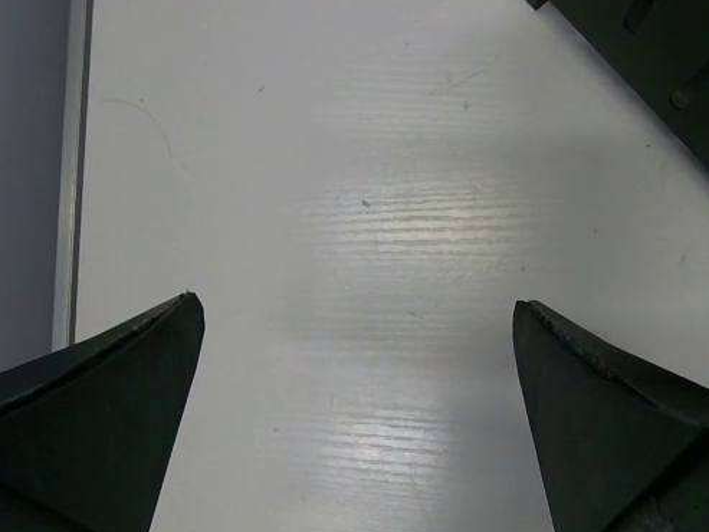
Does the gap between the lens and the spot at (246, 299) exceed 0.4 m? no
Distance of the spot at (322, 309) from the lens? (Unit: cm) approx. 27.0 cm
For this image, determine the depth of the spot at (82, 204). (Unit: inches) approx. 11.9 in
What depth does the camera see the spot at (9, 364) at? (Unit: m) approx. 0.306 m
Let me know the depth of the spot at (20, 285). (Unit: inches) approx. 12.2 in
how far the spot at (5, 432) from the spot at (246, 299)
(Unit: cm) approx. 20.3 cm
